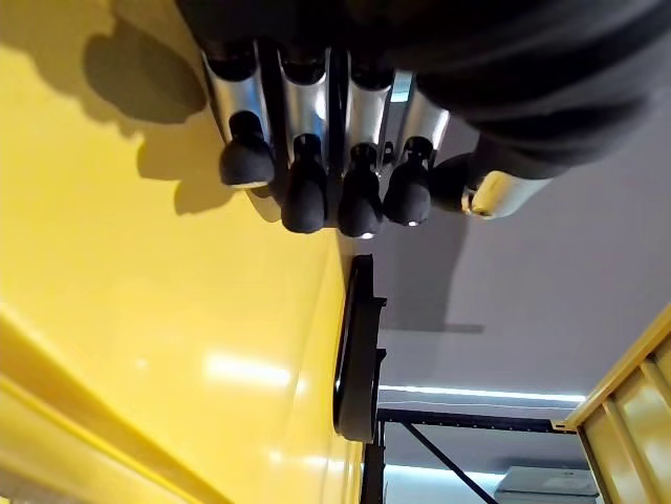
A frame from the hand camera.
Prompt: Distance of the surface at x=218, y=98 relative to the surface at x=199, y=227 in centimeters? Use a full sentence.
Response: The distance of the surface at x=199, y=227 from the surface at x=218, y=98 is about 4.9 centimeters.

Prompt: Could you check which is nearer to the camera, the surface at x=77, y=394 or the surface at x=199, y=227? Use a full sentence.
Response: Weighing the surface at x=77, y=394 against the surface at x=199, y=227 for camera distance, the nearer is the surface at x=77, y=394.

Prompt: Find the real distance, not the image one, between the surface at x=483, y=69 and the surface at x=15, y=125. I need it in centimeters. Use a full sentence.
Response: Going straight from the surface at x=483, y=69 to the surface at x=15, y=125 covers 8.3 centimeters.

Prompt: Report the point-to-point distance between the surface at x=116, y=395 and the surface at x=77, y=394. I need it in centimeters. Use a full sentence.
Response: The straight-line distance between the surface at x=116, y=395 and the surface at x=77, y=394 is 1.0 centimeters.

Prompt: Where along the depth axis is the surface at x=116, y=395, counting from the camera in centimeters? Use a full sentence.
Response: The distance from the camera to the surface at x=116, y=395 is 8.3 centimeters.

Prompt: Find the depth of the surface at x=5, y=375. I need it in centimeters. Use a full sentence.
Response: The picture puts the surface at x=5, y=375 at a depth of 6.4 centimeters.

